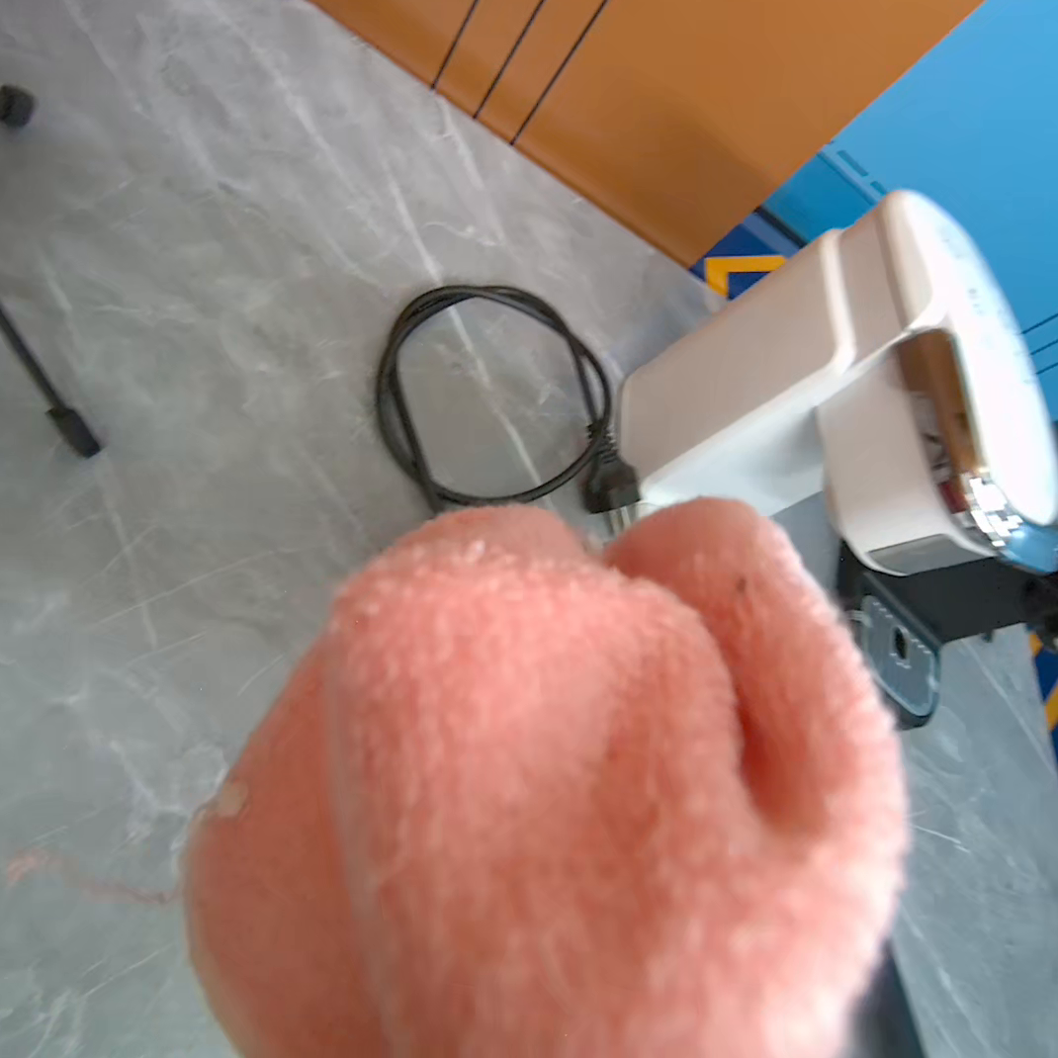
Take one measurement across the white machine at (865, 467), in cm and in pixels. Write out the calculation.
Actual size ≈ 18.1 cm
Opposite edges: (756, 287), (927, 568)
Size in the image = √((927 - 756)² + (568 - 287)²) = 329 px
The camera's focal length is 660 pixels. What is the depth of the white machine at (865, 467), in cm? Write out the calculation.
Distance = focal length · actual size / size in the image = 660 · 18.1 / 329 = 36.3 cm
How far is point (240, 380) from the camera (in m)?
0.341
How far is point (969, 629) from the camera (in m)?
0.585
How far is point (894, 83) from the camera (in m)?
0.498
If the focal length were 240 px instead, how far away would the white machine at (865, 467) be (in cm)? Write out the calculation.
Distance = focal length · actual size / size in the image = 240 · 18.1 / 329 = 13.2 cm
